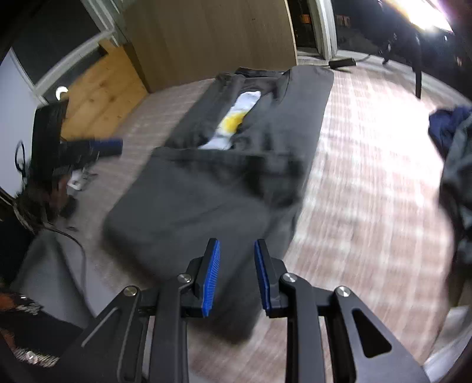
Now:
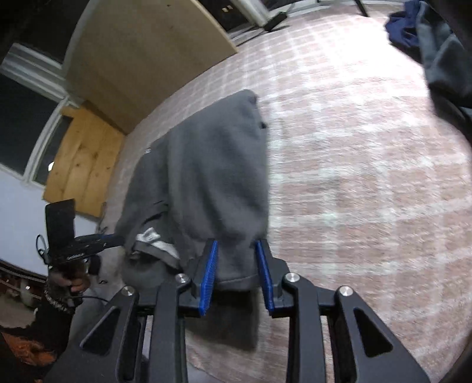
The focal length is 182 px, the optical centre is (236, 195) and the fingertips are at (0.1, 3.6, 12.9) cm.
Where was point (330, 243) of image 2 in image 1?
[340, 266]
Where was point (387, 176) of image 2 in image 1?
[390, 232]
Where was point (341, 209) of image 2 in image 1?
[354, 243]
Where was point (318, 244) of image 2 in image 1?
[331, 263]
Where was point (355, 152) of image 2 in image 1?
[374, 205]
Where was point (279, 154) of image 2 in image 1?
[318, 182]
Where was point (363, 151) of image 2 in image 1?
[380, 207]
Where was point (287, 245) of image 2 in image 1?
[305, 258]
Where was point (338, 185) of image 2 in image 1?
[356, 225]
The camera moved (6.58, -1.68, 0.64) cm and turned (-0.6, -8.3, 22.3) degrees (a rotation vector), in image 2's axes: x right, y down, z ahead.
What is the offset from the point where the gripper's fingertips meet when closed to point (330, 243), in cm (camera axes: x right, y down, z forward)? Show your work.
In image 1: (340, 266)
Lens distortion: too large to triangulate
Depth by eye ~ 12.5 cm
Right of the camera ~ 7.3 cm
Down from the camera ~ 3.7 cm
Offset = (right, down, depth) - fingertips = (7.3, 3.7, 12.5) - (0.1, 3.6, 12.9) = (7.2, 0.1, -0.4) cm
If I closed now, would that point be between the fingertips? no
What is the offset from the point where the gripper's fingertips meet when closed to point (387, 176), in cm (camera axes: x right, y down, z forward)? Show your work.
In image 1: (390, 232)
Lens distortion: too large to triangulate
Depth by eye ~ 10.9 cm
Right of the camera ~ 12.2 cm
Down from the camera ~ -1.6 cm
Offset = (right, down, depth) - fingertips = (12.2, -1.6, 10.9) - (0.1, 3.6, 12.9) = (12.1, -5.2, -2.0) cm
If I closed now, would that point be between the fingertips? no
